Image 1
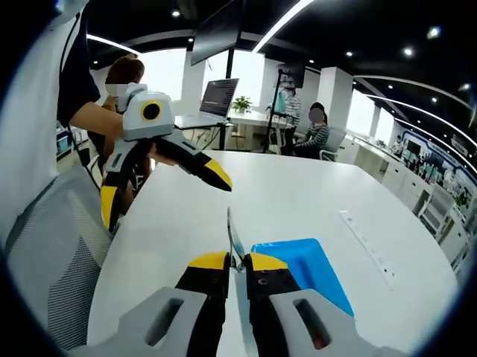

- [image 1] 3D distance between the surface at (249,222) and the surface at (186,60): 4618 mm
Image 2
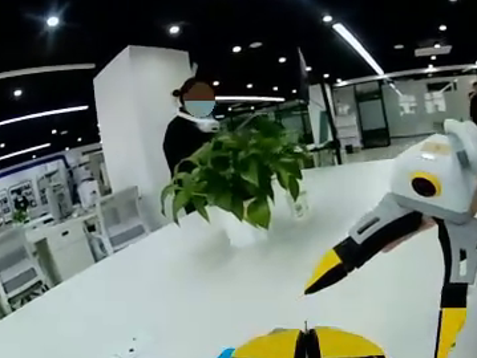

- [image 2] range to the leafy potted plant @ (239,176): 665 mm
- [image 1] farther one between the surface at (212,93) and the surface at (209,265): the surface at (212,93)
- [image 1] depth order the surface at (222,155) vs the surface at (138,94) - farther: the surface at (222,155)
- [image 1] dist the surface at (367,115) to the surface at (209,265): 6084 mm
